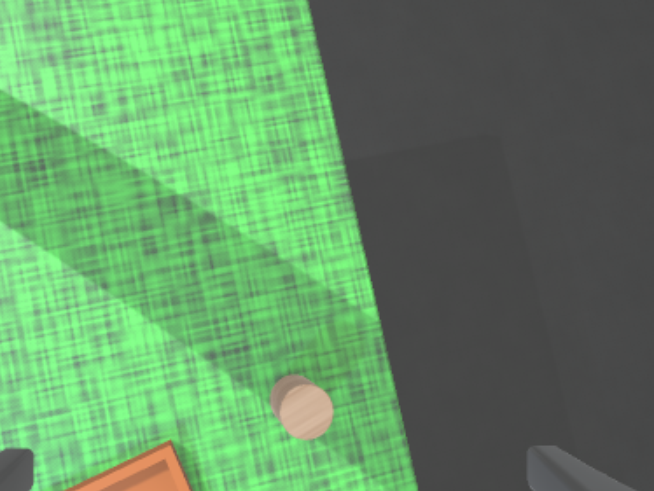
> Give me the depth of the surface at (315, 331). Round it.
46 cm, roughly.
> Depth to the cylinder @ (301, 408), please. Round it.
The cylinder @ (301, 408) sits about 40 cm away.
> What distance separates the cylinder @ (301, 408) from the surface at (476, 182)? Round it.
Best guess: 90 cm.
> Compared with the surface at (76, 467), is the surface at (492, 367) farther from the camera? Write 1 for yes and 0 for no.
1
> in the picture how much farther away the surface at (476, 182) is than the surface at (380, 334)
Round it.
Roughly 76 cm farther from the camera.
